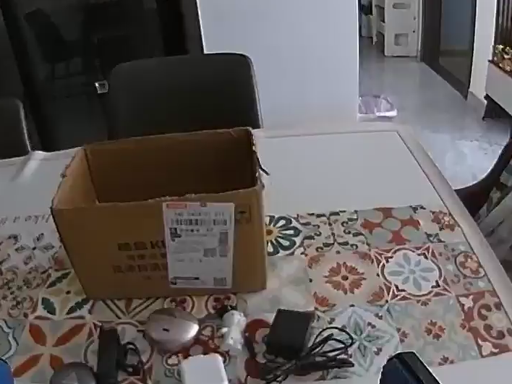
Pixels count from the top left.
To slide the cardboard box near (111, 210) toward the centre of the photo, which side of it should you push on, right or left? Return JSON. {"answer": "left"}
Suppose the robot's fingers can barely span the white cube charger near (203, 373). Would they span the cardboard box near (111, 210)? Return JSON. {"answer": "no"}
